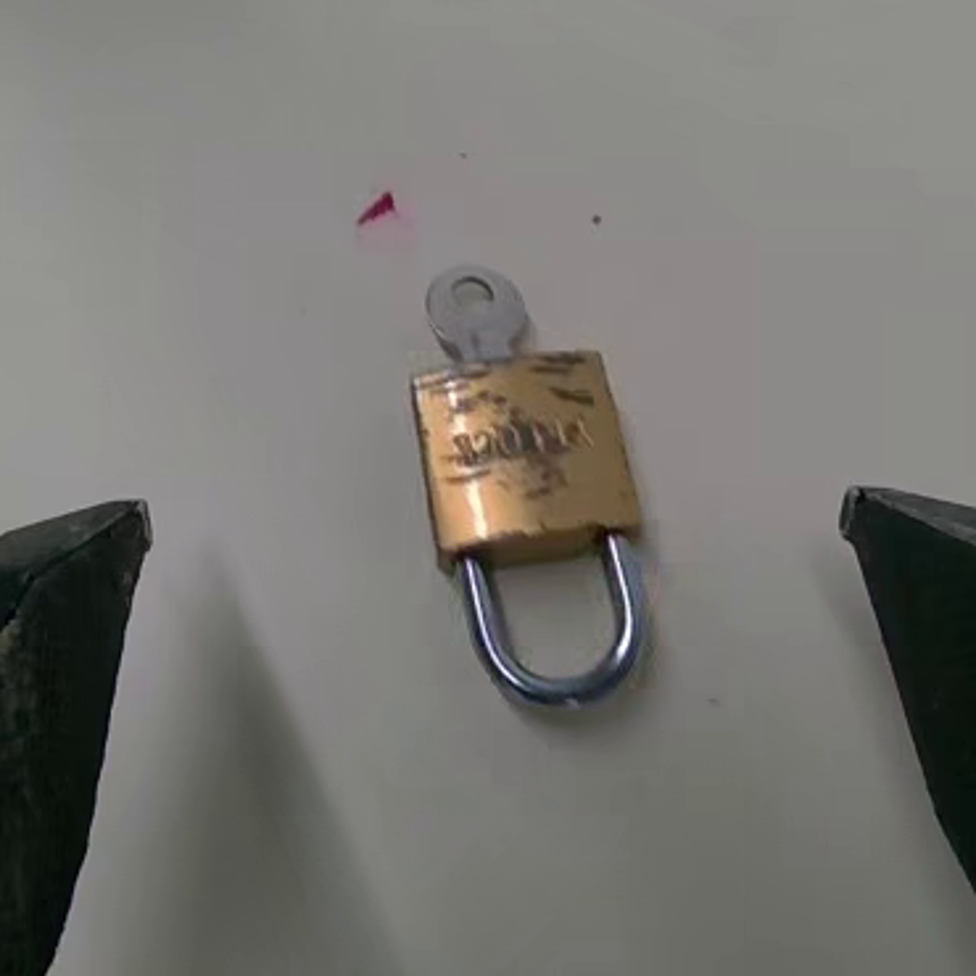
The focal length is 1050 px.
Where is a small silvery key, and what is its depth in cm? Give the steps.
Pixel: (473, 304)
Opposite edges: (428, 313), (528, 313)
Apparent span = 528 − 428 = 100 px
Real span ≈ 1.2 cm
Distance = focal length × real span ÷ apparent span = 1050 × 1.2 ÷ 100 = 12.6 cm
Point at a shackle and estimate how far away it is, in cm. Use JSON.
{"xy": [555, 623], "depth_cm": 11.4}
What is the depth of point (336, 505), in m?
0.12
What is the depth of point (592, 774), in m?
0.11
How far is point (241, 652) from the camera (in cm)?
11.5
